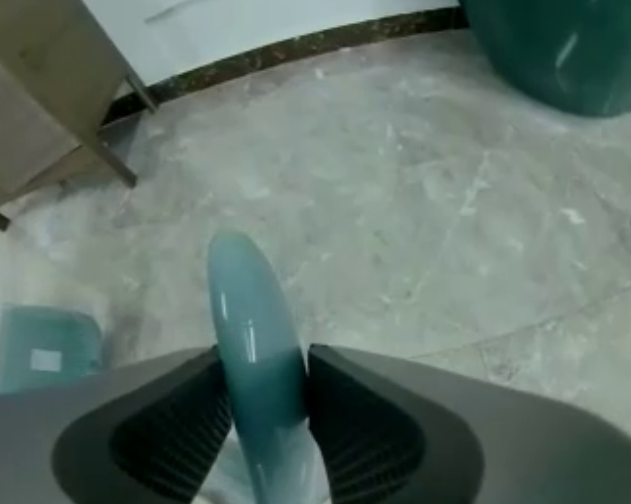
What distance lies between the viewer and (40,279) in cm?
70.9

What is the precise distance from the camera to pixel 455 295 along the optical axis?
53.1 cm

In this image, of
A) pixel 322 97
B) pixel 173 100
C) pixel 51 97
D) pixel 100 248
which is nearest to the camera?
pixel 51 97

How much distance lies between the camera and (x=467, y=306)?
51.8 centimetres

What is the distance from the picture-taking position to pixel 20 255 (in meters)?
0.775

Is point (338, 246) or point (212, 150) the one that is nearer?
point (338, 246)

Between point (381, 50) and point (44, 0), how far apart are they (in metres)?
1.100

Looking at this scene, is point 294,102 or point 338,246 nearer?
point 338,246

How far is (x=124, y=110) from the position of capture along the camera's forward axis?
1009 millimetres

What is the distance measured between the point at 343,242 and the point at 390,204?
0.133 metres

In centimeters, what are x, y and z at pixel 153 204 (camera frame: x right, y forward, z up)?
(-45.9, 75.5, 12.7)

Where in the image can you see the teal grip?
(249, 326)

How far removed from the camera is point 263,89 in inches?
36.07

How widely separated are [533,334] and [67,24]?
1370 mm

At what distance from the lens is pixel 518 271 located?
0.525 metres

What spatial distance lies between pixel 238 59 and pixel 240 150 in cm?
43.7

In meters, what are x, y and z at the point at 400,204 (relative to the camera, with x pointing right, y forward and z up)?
(0.185, 0.629, 0.098)

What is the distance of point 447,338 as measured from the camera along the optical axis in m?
0.502
